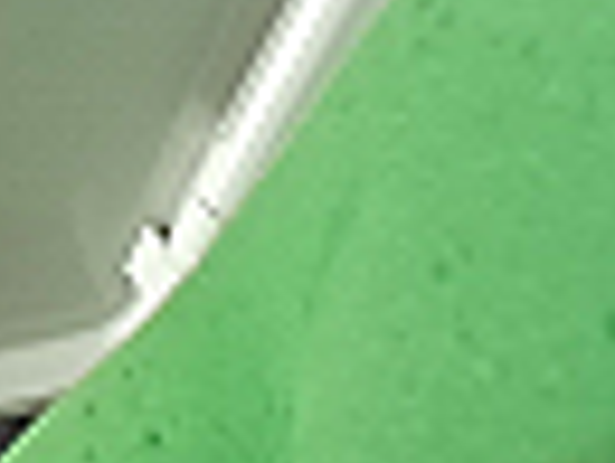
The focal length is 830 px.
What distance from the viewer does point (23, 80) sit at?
212 millimetres

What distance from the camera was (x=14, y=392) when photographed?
0.845 ft

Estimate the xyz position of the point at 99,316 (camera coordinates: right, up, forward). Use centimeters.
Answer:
(-6.8, -2.8, 26.5)

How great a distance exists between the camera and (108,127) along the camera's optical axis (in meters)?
0.23

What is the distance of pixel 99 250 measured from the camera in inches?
9.79

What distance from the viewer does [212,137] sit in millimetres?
230

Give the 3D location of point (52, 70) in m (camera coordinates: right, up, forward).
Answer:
(-0.068, 0.043, 0.212)

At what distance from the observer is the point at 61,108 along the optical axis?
219mm

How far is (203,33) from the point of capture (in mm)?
217

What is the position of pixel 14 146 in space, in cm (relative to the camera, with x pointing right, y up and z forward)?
(-8.1, 2.4, 22.1)

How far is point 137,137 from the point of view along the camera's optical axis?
9.07 inches

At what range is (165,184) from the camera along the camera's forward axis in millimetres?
240
